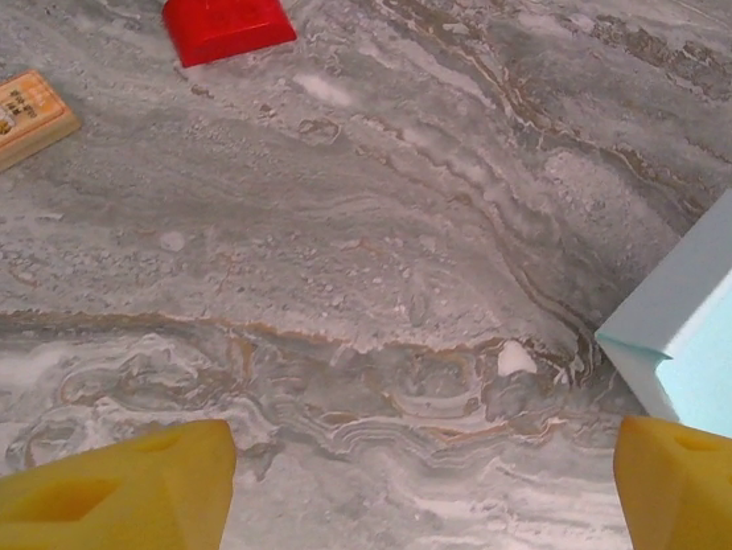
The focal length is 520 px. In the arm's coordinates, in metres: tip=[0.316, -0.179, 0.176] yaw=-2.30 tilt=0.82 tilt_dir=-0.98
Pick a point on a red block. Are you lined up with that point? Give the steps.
Red block: pixel (229, 19)
Going straight down, the gripper lands at: (334, 442)
Error right in the image ≈ -0.068 m
Error up in the image ≈ 0.206 m
Image right, in the arm's axes = (cos(yaw), sin(yaw)) = (cos(-2.30), sin(-2.30)) = (-0.666, -0.746)
Image up, in the arm's axes = (-sin(yaw), cos(yaw)) = (0.746, -0.666)
Move = error right · image right + error up · image up = -0.068 · (-0.666, -0.746) + 0.206 · (0.746, -0.666) = (0.199, -0.086) m
Goal = tip + move = (0.316, -0.179) + (0.199, -0.086) = (0.515, -0.265) m
Distance to move = √(0.199² + (-0.086)²) = 0.217 m
Lined up (within 0.02 m)? 0.217 ≥ 0.02, so no
